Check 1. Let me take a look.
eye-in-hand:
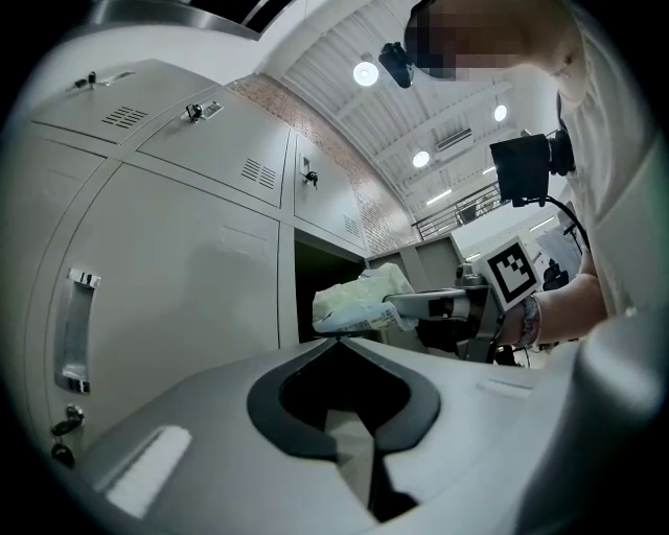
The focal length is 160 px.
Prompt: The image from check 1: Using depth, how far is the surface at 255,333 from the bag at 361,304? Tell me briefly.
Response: 134 mm or so.

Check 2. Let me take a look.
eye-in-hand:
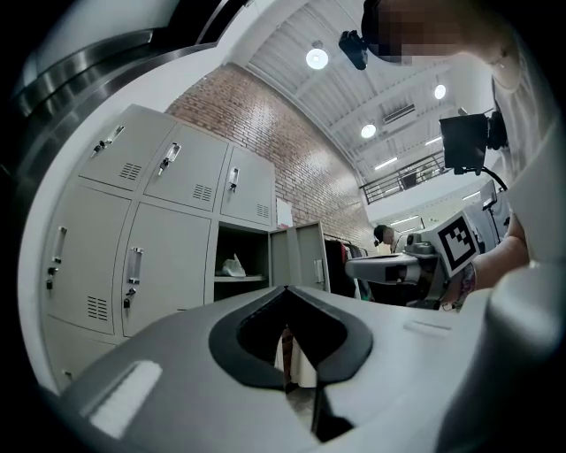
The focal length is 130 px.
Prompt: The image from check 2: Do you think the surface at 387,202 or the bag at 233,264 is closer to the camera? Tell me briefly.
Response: That's the bag at 233,264.

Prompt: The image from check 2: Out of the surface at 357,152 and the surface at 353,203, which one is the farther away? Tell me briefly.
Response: The surface at 357,152 lies farther out.

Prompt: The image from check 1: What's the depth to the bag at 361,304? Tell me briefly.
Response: It's roughly 200 mm from the lens.

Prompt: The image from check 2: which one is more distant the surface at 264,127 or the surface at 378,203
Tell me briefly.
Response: The surface at 378,203 is further.

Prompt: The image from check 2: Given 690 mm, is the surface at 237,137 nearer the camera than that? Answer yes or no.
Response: no

